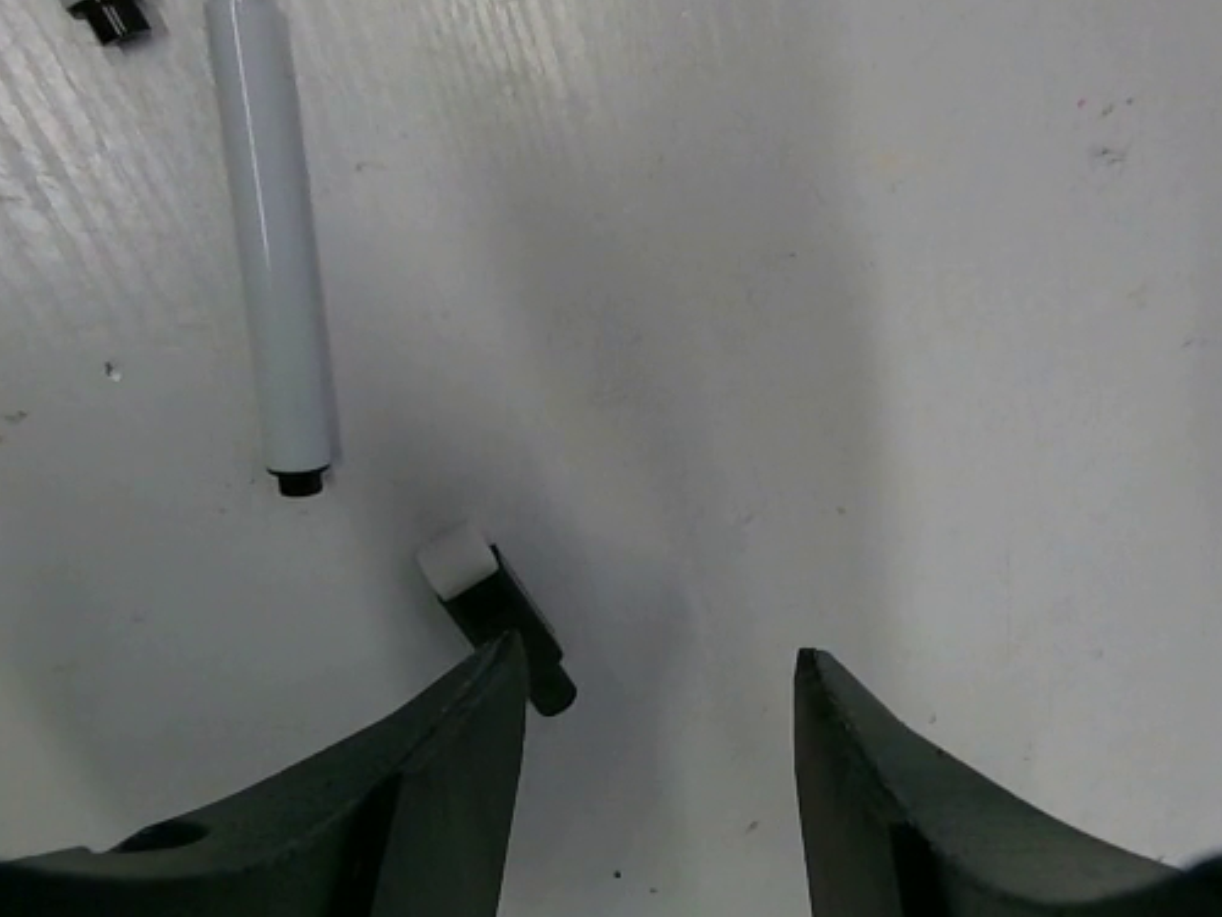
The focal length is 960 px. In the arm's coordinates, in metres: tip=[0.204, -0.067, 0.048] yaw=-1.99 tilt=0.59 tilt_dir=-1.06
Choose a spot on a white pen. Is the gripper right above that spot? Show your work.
White pen: at (248, 30)
Where the gripper would land: (588, 561)
Offset right in the picture ≈ -0.046 m
Offset up in the picture ≈ 0.089 m
Picture right, in the arm's axes = (cos(yaw), sin(yaw)) = (cos(-1.99), sin(-1.99)) = (-0.407, -0.913)
Picture up, in the arm's axes = (-sin(yaw), cos(yaw)) = (0.913, -0.407)
Move = offset right * picture right + offset up * picture up = -0.046 * (-0.407, -0.913) + 0.089 * (0.913, -0.407) = (0.100, 0.006) m
Goal = tip + move = (0.204, -0.067) + (0.100, 0.006) = (0.304, -0.061) m
Length of the move = sqrt(0.100^2 + 0.006^2) = 0.100 m
Lined up (within 0.02 m)? 0.100 >= 0.02, so no
